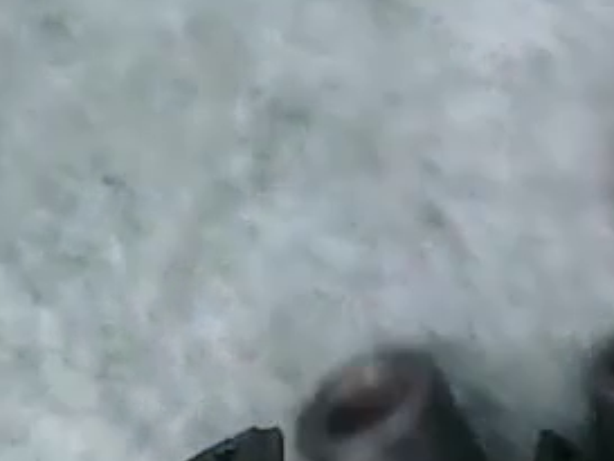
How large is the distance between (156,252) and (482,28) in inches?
1.77

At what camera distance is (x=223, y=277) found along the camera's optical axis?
0.121 metres

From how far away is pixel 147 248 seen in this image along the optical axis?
4.72 inches

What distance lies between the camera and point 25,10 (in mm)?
111

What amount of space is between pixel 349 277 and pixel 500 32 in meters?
0.033

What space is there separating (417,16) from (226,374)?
0.049 meters

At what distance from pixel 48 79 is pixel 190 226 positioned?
2.2cm

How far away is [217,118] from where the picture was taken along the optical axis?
0.114m

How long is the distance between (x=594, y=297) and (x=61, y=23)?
68 mm

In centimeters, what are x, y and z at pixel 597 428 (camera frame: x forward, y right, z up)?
(11.4, 3.3, -2.3)

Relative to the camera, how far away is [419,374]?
11.5 centimetres

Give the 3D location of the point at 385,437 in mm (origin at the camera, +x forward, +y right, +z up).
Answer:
(109, 9, -22)

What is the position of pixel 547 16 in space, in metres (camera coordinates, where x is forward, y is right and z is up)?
(0.109, 0.026, 0.023)

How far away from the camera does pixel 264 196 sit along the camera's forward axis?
117 millimetres

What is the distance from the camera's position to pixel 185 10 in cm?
11.0

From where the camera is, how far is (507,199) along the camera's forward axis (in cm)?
11.6

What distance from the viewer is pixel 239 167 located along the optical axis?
116 mm

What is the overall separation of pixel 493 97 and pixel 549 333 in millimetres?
30
